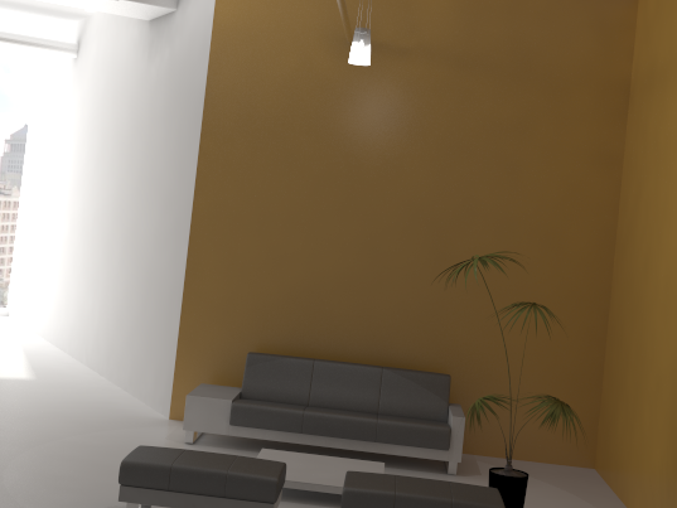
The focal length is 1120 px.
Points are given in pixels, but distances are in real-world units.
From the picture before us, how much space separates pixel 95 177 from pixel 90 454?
577 centimetres

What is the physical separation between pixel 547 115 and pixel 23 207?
33.1 ft

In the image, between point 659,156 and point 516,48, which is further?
point 516,48

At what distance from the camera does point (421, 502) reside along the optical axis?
7003 mm

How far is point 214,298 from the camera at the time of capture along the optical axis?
35.3 feet

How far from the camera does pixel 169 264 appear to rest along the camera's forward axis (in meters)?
11.2

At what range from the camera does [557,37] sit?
34.6 ft

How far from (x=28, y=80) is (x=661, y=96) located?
11.6 meters

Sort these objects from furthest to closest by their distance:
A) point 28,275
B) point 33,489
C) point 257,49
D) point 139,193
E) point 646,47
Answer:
1. point 28,275
2. point 139,193
3. point 257,49
4. point 646,47
5. point 33,489

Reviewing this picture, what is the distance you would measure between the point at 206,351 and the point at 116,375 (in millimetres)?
2095

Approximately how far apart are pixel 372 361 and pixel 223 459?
3491 mm

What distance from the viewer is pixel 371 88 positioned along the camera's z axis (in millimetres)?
10644

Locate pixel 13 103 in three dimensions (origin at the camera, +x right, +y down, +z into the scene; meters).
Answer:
(-5.21, -2.40, 17.75)

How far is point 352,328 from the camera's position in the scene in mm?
10703

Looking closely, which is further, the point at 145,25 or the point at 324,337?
the point at 145,25

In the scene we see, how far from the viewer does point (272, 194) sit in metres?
10.7

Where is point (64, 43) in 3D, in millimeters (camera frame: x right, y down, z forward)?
(-3825, -2940, 15436)

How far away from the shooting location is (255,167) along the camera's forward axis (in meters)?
10.7

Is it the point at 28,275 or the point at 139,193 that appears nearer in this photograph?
the point at 139,193

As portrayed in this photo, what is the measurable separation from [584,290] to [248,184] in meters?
3.33

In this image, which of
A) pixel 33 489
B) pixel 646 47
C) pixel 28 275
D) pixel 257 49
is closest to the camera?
pixel 33 489

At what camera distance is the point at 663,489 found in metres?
8.08

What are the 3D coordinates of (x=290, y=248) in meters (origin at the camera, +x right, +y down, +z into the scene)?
(-0.46, -0.05, 10.72)
